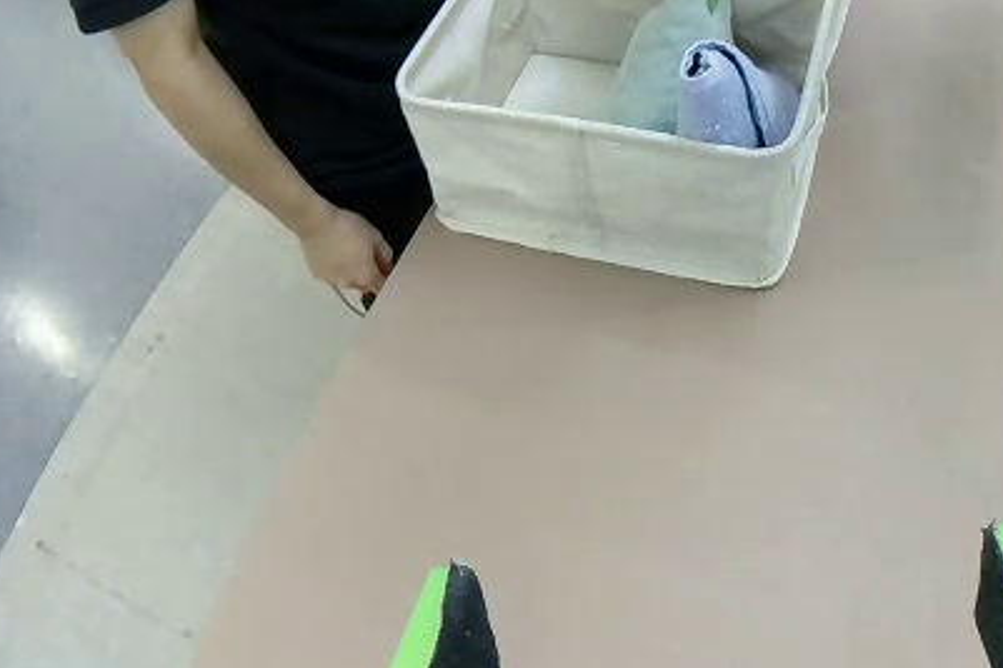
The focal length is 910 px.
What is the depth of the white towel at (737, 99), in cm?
57.6
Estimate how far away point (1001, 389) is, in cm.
60.6
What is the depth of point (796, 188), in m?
0.612
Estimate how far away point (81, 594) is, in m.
1.412
